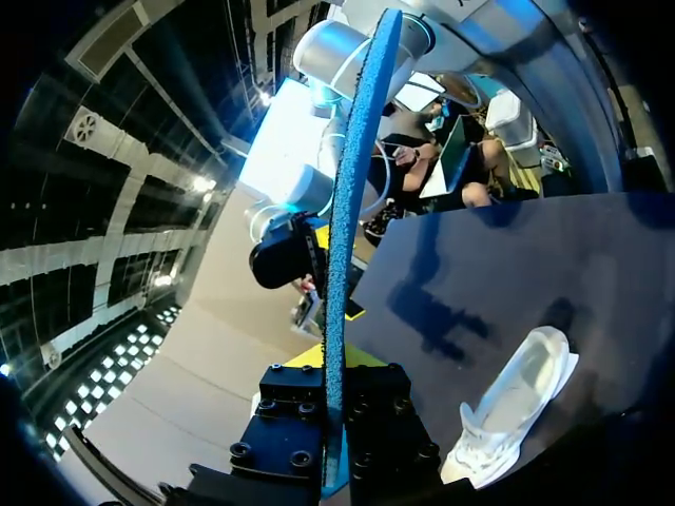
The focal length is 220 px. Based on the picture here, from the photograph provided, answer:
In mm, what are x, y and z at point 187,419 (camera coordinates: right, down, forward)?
(-1283, 1393, 1219)

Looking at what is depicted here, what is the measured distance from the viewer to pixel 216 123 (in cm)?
441.6

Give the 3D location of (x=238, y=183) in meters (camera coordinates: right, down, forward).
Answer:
(-0.990, -0.760, 2.049)

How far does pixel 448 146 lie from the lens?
79.9 centimetres

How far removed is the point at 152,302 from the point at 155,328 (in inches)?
36.17

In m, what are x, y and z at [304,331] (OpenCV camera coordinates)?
(-0.262, 0.615, 1.787)

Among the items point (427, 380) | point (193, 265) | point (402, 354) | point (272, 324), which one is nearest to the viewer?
point (427, 380)

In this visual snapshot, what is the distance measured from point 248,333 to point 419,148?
2591 mm

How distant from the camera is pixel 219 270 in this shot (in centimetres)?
225.6

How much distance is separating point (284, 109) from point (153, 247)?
542.3 cm

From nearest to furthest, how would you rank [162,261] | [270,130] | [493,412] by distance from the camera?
[493,412], [270,130], [162,261]

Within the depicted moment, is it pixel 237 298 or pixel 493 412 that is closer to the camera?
pixel 493 412

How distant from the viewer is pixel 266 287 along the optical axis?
30.8 centimetres

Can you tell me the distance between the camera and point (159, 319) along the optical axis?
16.525ft

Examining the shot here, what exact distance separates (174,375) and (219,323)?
0.895m

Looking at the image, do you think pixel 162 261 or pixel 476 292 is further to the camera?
pixel 162 261

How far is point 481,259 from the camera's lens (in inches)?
17.37

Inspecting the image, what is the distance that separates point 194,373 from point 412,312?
2377mm

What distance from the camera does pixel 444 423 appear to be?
0.973 ft

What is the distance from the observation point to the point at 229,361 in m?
2.133

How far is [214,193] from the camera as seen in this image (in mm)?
5825

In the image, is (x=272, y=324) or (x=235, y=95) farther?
(x=235, y=95)

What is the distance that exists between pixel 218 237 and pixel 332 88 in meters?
2.263
